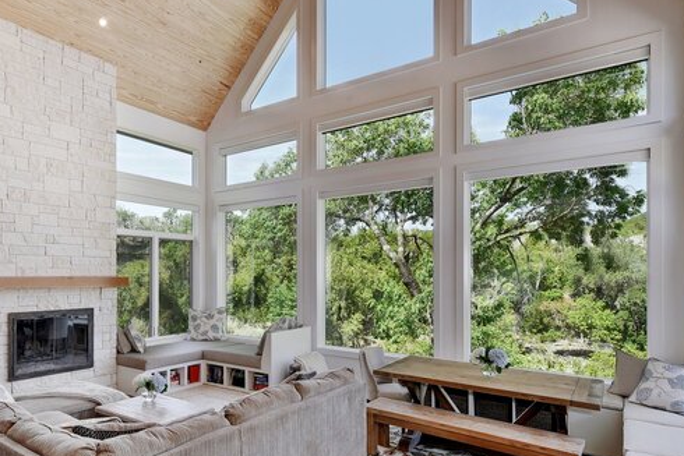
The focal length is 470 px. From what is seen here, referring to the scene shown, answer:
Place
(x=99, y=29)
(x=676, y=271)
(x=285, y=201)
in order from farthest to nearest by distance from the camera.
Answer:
1. (x=285, y=201)
2. (x=99, y=29)
3. (x=676, y=271)

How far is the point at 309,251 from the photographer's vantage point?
20.0 feet

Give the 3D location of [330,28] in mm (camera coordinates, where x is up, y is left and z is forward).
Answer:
(2539, 209, 6369)

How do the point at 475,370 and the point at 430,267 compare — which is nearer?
the point at 475,370

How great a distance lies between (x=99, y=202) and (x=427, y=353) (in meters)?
4.18

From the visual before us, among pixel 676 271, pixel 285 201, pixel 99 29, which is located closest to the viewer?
pixel 676 271

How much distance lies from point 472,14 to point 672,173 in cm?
248

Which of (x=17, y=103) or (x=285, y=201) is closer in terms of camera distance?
(x=17, y=103)

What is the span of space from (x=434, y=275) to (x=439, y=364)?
99 cm

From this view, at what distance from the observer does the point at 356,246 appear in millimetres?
5904

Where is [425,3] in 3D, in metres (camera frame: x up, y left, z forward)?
(2.47, -0.86, 5.68)

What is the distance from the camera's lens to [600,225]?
15.3 ft

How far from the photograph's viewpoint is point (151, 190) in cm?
631

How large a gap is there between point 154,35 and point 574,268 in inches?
207

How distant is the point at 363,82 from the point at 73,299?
4.25m

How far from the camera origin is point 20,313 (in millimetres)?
4499

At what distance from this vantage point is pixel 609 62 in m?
4.75

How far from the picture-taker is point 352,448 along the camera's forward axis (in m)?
3.17

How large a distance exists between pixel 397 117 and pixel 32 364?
4.91m

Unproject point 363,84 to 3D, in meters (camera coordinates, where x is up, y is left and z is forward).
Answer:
(1.69, -0.21, 5.91)

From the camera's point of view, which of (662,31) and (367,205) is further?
(367,205)

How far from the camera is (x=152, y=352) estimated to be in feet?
18.1

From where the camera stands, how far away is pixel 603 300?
4.57 m
